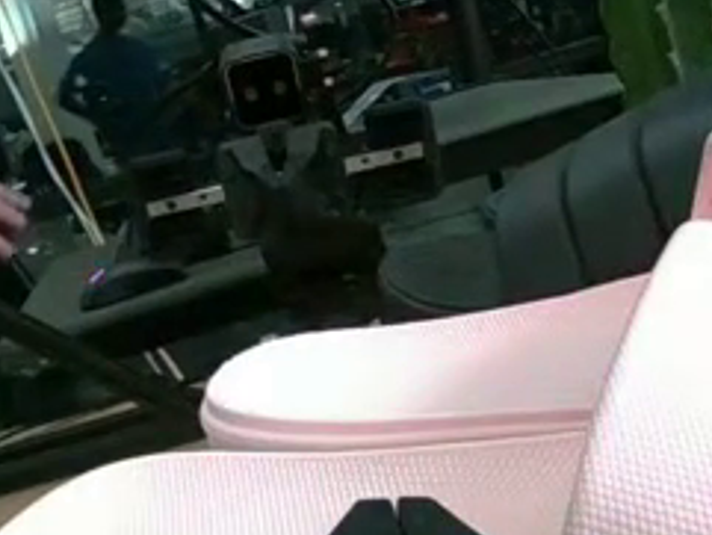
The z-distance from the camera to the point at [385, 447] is 8 inches.
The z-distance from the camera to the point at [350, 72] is 24 inches.
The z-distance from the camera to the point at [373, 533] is 4 inches.
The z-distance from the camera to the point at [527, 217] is 13 inches.
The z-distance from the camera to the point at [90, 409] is 32 inches.
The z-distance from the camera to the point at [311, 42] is 24 inches.
